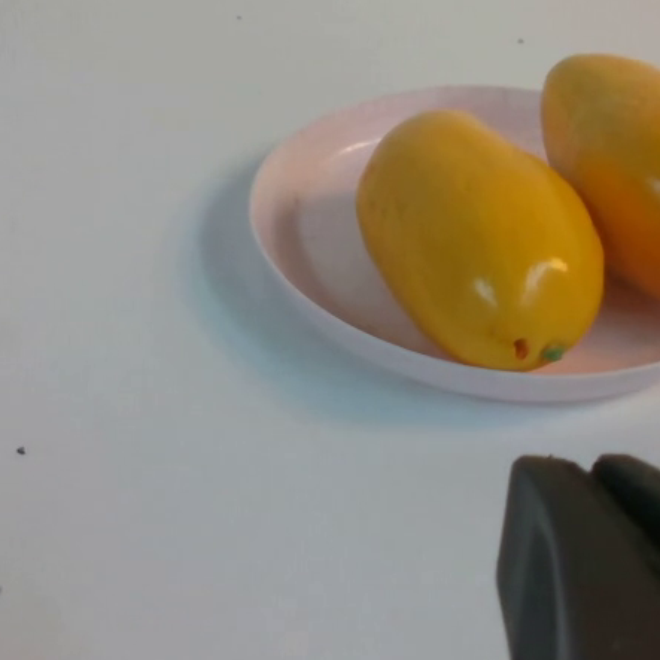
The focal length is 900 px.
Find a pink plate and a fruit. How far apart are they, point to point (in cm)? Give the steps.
Pink plate: pixel (642, 340), depth ≈ 29.5 cm
Fruit: pixel (480, 239), depth ≈ 26.6 cm
Difference in the image plane ≈ 6.7 cm
Depth difference = 29.5 - 26.6 = 2.9 cm
Distance = sqrt(difference in the image plane^2 + depth difference^2) = sqrt(6.7^2 + 2.9^2) = 7.3 cm
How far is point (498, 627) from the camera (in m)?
0.232
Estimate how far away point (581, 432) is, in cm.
27.9
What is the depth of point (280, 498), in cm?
26.2
